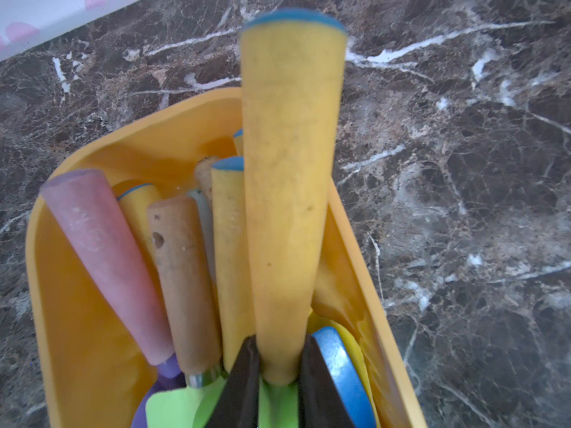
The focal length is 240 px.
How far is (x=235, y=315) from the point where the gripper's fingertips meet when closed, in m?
0.023

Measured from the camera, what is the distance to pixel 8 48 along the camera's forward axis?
0.233 m

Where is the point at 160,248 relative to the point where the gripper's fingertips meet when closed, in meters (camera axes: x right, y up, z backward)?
(-0.053, 0.036, -0.009)

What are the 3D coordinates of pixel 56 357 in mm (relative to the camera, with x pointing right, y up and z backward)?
(-118, -70, -121)

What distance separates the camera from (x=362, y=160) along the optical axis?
0.593 feet

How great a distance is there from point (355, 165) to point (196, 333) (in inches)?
5.72

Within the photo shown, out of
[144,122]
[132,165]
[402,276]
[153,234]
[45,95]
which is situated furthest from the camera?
[45,95]

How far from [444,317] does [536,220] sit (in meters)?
0.087

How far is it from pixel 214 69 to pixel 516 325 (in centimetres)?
28.1

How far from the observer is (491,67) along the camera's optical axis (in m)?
0.180

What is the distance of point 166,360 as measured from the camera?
0.131 metres

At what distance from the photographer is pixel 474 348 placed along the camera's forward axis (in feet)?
0.524

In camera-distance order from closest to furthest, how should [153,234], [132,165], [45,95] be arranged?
1. [153,234]
2. [132,165]
3. [45,95]

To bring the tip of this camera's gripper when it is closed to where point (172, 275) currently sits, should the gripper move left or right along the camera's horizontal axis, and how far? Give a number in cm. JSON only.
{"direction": "left", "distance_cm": 4.8}

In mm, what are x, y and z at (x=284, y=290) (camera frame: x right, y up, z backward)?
(0, -20, -68)

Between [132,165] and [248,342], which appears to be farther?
[132,165]

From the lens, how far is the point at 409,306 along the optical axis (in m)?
0.166

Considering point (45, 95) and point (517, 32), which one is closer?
point (517, 32)

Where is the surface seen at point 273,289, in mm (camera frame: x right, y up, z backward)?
(-4, -20, -68)

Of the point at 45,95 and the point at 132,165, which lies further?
the point at 45,95

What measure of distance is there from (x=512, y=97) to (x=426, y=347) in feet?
0.580

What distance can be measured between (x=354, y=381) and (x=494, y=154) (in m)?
0.171

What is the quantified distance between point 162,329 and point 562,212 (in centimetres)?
26.1

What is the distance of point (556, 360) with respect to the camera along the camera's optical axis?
15.5 centimetres

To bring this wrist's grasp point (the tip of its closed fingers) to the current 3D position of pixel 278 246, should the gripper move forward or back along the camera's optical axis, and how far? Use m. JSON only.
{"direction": "back", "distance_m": 0.032}

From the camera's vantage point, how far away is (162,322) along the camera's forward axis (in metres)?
0.129

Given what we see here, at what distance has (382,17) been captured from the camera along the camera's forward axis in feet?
0.632
